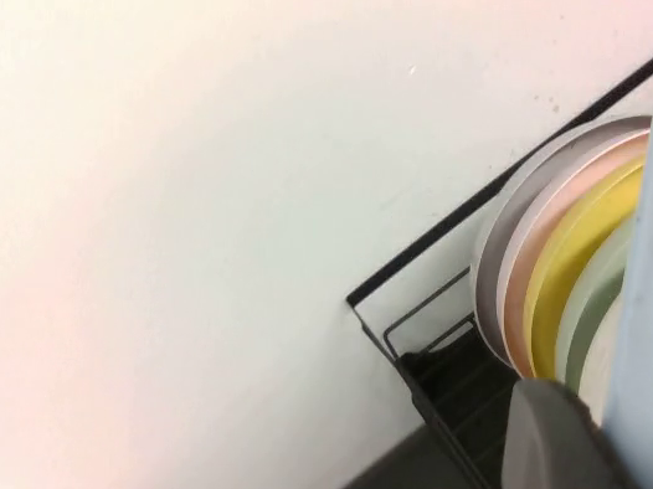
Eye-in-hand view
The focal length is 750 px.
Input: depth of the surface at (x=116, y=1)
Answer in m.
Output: 0.407 m.
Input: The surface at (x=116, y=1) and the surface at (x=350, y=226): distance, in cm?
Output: 21.8 cm.
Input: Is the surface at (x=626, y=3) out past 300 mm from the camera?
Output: Yes.
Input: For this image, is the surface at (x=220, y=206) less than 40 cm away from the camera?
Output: No.
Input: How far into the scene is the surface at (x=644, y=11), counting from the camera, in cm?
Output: 52.0 cm.
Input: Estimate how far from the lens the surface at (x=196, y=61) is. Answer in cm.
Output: 43.9 cm.
